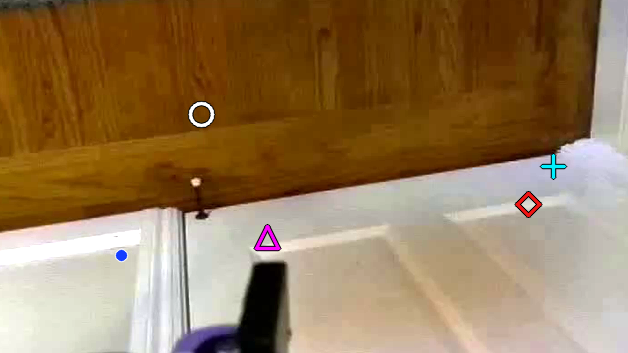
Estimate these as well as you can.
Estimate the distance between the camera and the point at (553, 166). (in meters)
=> 1.4 metres
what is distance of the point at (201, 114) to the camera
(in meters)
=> 1.3 metres
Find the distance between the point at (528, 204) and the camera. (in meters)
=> 1.2 metres
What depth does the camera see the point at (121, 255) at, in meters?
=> 1.1 metres
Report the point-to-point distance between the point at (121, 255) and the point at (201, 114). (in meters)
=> 0.3 metres
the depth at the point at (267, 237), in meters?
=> 1.2 metres
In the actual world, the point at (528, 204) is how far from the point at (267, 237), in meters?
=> 0.5 metres
